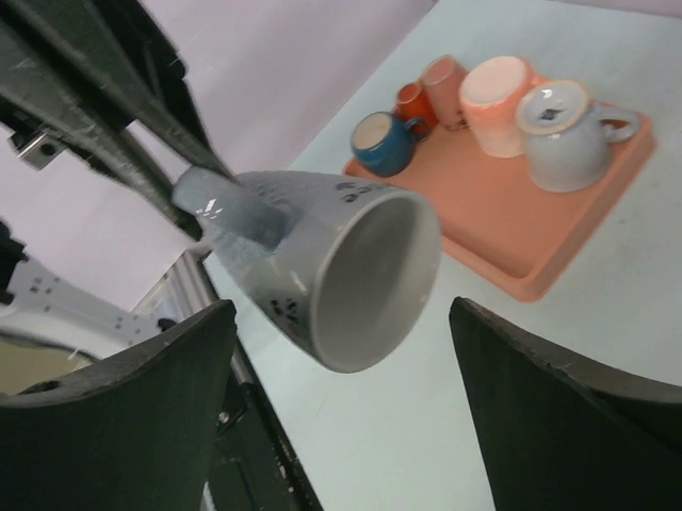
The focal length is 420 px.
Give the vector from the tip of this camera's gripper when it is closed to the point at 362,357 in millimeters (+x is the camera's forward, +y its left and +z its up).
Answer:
(3, -7, -19)

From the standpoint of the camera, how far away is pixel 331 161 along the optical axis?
735 millimetres

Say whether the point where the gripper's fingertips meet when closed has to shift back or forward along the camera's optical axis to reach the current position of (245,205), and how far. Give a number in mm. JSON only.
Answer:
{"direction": "back", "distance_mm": 24}

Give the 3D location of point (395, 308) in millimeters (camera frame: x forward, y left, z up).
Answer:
(164, -20, -20)

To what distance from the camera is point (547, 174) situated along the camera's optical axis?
17.50 inches

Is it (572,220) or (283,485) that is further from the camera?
(283,485)

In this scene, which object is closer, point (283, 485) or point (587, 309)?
point (587, 309)

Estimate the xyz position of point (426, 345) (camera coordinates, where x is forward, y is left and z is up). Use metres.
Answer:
(0.486, -0.094, -0.101)

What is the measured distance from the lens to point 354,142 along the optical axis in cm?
59.1

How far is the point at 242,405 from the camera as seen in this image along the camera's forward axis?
598 mm

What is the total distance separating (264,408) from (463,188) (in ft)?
1.32

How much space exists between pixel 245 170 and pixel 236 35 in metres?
0.24

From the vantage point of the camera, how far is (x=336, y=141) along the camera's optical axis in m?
0.75

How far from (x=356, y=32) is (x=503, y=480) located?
0.83 metres

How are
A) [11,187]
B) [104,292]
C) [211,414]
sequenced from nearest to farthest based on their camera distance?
[211,414] → [11,187] → [104,292]

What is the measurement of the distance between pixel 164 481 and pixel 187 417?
15mm

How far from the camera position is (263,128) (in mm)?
794

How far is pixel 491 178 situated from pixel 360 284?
0.42 m

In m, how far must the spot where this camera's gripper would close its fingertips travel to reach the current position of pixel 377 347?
0.02

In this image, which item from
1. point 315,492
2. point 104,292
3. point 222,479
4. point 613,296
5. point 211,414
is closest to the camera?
point 211,414

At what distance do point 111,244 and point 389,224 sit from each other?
0.77 meters

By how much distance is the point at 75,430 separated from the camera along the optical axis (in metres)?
0.06

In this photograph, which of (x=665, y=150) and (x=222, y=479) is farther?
(x=222, y=479)

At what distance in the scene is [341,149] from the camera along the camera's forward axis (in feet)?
2.41

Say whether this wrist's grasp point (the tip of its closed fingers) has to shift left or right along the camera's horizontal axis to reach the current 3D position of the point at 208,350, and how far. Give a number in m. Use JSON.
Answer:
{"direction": "left", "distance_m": 0.037}

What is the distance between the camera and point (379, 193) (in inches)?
5.28

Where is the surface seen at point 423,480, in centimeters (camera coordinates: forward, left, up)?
(42.4, -8.0, -22.8)
